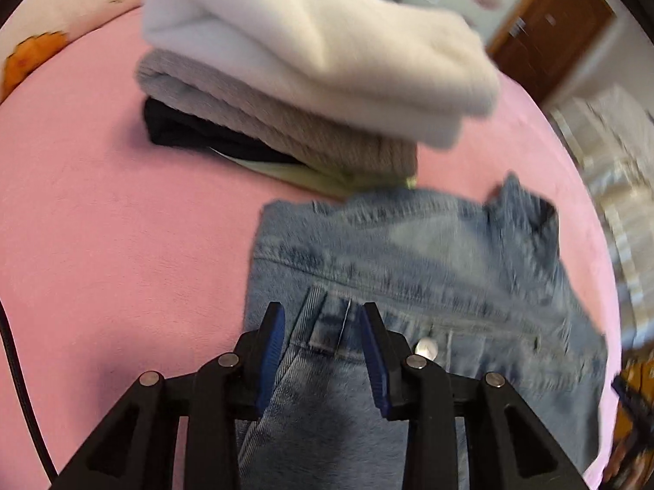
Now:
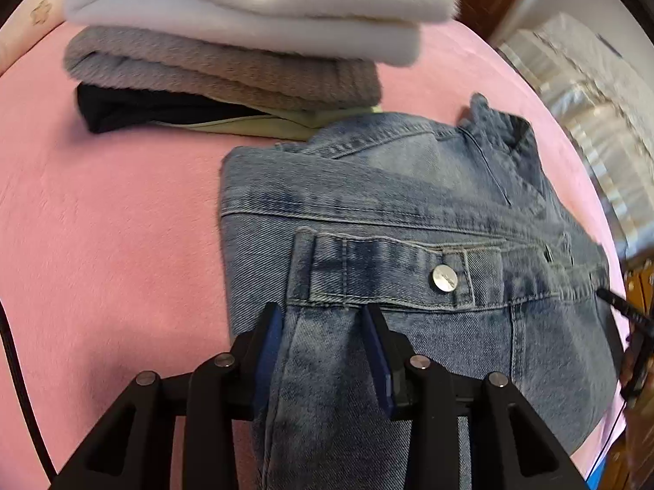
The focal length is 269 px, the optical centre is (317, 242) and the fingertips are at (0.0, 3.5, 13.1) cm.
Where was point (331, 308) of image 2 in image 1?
[323, 354]
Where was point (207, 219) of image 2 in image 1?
[241, 255]
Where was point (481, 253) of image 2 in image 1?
[465, 337]
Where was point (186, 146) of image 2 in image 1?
[235, 181]
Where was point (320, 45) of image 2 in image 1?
[367, 122]
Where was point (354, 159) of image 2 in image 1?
[376, 231]
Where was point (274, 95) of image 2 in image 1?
[320, 155]
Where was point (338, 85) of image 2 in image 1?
[378, 158]
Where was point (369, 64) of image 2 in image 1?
[408, 144]
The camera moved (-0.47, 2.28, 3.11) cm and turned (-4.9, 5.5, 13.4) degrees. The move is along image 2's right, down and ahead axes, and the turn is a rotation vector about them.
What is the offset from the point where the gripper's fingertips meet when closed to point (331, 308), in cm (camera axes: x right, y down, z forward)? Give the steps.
Match in image 1: (323, 354)
Lens distortion: too large to triangulate
Depth by eye ≈ 12.6 cm
Right of the camera = (x - centre x) · depth / focal length = (331 - 317) · 12.6 / 269 = 0.7 cm
Down from the camera = (y - centre y) · depth / focal length = (308 - 242) · 12.6 / 269 = 3.1 cm
From the fingertips = (right, down, depth) - fingertips = (0.7, 3.1, 12.6) - (0.0, 3.5, 13.1) = (0.7, -0.4, -0.5) cm
Would closing now pinch that exact spot? yes
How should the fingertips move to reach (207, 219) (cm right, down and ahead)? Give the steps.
Match in image 1: (241, 255)
Lens distortion: too large to triangulate
Depth by eye ≈ 15.6 cm
Right of the camera ≈ -6.8 cm
Down from the camera ≈ -1.4 cm
From the fingertips = (right, down, depth) - fingertips = (-6.8, -1.4, 15.6) - (0.0, 3.5, 13.1) = (-6.8, -4.9, 2.5) cm
Would closing now pinch that exact spot? no
